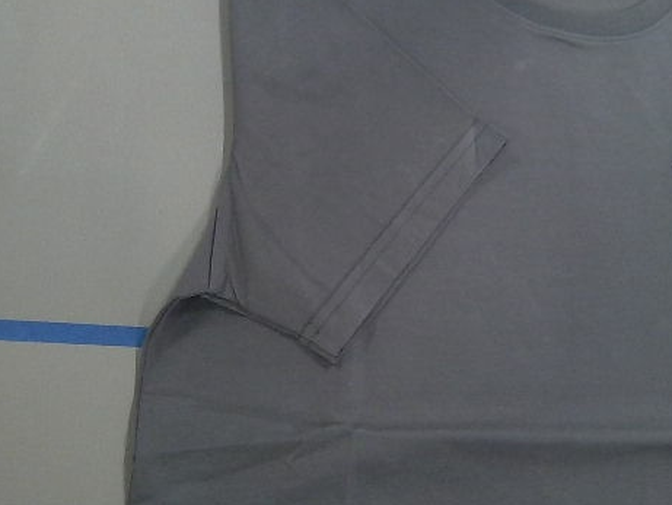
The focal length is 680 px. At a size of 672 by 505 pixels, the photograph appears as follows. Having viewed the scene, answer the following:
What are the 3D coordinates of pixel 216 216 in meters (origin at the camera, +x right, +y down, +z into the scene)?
(-0.064, -0.019, 0.362)

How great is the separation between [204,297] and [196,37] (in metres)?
0.150

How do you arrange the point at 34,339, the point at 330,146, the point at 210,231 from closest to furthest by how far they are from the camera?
1. the point at 34,339
2. the point at 210,231
3. the point at 330,146

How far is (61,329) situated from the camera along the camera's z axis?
1.092ft

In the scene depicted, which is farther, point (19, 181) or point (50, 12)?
point (50, 12)

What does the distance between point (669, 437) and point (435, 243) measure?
0.564ft

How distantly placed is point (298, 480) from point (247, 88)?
21.4 centimetres

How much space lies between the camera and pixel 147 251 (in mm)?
351

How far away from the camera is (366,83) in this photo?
40.0cm

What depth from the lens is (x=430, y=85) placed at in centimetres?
40.8

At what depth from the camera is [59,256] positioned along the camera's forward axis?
0.341 meters

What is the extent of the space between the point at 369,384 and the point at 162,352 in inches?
4.21

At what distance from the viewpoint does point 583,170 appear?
1.357 ft

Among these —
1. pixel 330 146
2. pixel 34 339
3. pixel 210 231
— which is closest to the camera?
pixel 34 339

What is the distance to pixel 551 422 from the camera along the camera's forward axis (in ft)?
1.204

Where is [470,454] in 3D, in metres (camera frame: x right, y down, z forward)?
(0.071, 0.107, 0.355)

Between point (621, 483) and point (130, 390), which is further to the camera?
point (621, 483)

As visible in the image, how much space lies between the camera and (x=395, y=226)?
1.245ft

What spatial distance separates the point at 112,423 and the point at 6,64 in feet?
0.644

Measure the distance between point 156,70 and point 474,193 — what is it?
0.192 m

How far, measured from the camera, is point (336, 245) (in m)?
0.370

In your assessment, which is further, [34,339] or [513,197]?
[513,197]

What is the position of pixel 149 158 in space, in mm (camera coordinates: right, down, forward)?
(-99, -50, 364)
